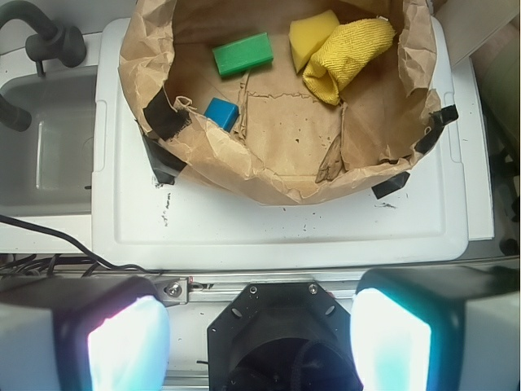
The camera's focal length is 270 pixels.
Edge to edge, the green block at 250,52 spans 3.3 cm.
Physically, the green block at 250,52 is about 6.2 cm in length.
